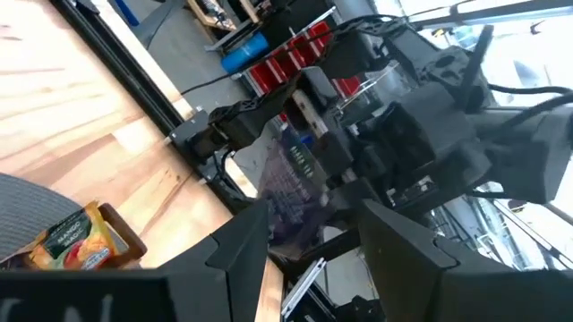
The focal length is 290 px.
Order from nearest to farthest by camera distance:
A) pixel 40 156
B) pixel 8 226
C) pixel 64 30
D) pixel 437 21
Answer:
pixel 8 226 < pixel 40 156 < pixel 64 30 < pixel 437 21

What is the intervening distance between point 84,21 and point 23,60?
177 millimetres

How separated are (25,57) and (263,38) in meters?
3.897

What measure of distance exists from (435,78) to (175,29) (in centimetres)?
371.5

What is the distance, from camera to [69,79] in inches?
17.19

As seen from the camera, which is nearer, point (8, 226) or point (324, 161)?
point (324, 161)

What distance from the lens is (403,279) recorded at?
0.239 ft

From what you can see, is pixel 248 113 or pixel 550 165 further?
pixel 248 113

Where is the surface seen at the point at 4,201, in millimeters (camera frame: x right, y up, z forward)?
(-278, -37, 281)

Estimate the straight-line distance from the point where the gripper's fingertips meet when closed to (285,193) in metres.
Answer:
0.037

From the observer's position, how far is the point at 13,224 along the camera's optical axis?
27.8 cm

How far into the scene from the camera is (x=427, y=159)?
18.4cm

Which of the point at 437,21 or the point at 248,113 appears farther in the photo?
the point at 437,21

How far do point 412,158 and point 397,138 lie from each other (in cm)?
1.8

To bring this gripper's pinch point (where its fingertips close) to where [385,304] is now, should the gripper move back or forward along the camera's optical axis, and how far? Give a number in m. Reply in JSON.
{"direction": "back", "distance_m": 0.026}

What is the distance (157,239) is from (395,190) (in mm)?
354

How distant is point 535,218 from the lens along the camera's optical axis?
3706mm

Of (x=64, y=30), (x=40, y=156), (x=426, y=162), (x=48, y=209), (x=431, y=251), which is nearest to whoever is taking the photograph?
(x=431, y=251)

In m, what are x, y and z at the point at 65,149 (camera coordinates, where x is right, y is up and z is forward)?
(-0.288, 0.018, 0.370)

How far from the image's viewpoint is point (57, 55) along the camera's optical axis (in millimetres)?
440

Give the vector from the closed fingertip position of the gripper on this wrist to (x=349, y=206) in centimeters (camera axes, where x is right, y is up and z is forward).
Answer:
(3.3, -1.1, 9.5)

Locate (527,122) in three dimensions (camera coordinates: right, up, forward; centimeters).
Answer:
(17.3, 2.9, 20.7)

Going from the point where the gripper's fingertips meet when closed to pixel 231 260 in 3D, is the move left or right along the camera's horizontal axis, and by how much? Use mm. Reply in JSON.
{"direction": "left", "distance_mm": 23}

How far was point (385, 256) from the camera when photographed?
0.082 m

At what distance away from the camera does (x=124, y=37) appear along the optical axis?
0.625 meters

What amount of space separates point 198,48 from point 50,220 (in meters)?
3.837

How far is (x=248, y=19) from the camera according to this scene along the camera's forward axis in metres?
3.832
